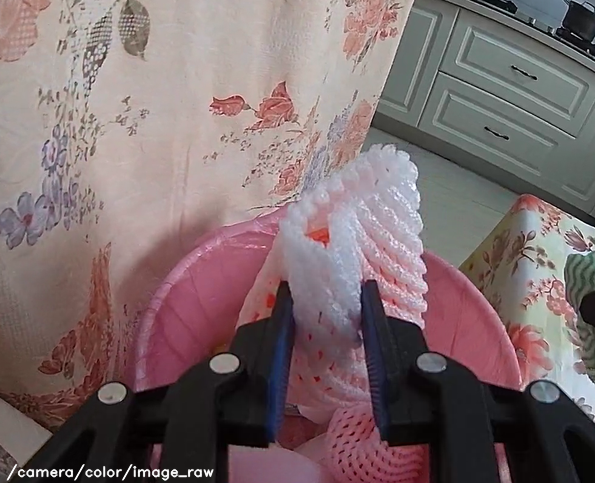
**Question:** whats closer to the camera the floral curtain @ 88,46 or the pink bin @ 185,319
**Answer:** the floral curtain

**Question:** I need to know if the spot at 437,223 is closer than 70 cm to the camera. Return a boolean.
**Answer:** false

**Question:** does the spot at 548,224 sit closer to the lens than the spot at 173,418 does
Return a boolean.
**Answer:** false

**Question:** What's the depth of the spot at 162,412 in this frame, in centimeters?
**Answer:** approx. 7.3 cm

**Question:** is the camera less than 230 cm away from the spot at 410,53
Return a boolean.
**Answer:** true

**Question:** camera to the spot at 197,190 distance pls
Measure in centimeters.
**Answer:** approx. 27.0 cm

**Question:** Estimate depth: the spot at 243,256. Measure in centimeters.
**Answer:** approx. 26.7 cm

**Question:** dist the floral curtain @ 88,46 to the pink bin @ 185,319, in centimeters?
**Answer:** approx. 17.9 cm

